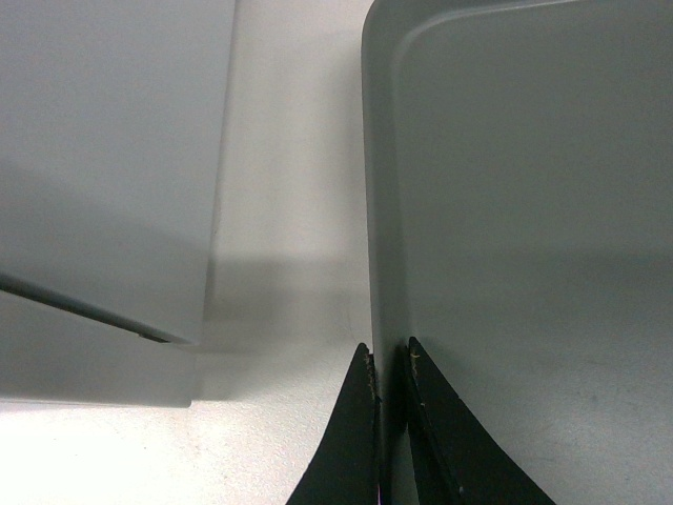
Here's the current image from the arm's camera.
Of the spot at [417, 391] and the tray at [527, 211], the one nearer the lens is the spot at [417, 391].
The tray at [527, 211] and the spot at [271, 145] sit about 3.7 inches from each other.
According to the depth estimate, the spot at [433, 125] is 5.2 inches from the camera.
